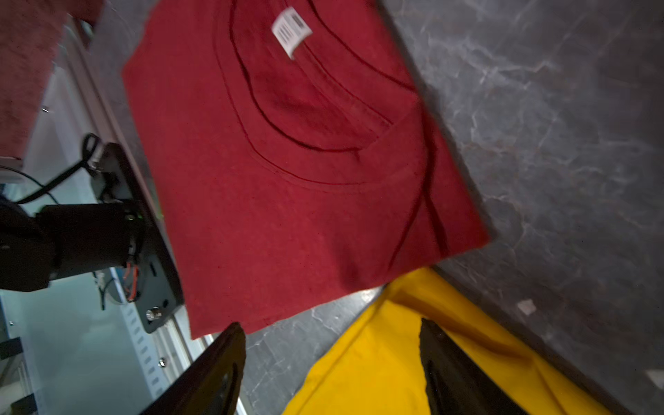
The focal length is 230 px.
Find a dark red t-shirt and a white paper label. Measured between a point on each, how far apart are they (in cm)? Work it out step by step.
Dark red t-shirt: at (314, 197), depth ≈ 15.1 cm
White paper label: at (291, 29), depth ≈ 15.4 cm
Gap in the image plane ≈ 10.5 cm
Depth gap = 15.4 − 15.1 = 0.3 cm
Straight-line distance = √(gap in the image plane² + depth gap²) = √(10.5² + 0.3²) = 10.5 cm
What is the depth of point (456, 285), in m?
0.13
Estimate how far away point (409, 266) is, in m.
0.12
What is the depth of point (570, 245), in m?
0.11
